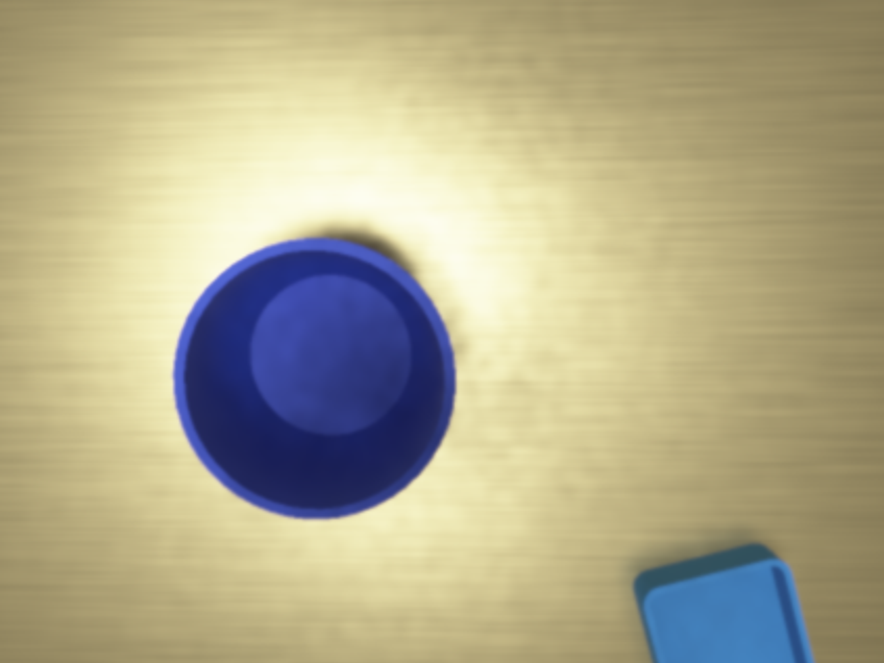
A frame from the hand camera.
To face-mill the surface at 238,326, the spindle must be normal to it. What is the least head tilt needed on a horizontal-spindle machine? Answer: About 19 degrees.
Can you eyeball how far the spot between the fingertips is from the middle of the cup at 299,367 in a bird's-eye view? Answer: About 2 in.
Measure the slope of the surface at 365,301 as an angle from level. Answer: About 1 degree.
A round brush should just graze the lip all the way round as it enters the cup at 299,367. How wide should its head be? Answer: About 3 in.
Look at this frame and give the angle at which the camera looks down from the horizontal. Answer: About 84 degrees.
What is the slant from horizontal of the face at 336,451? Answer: About 70 degrees.
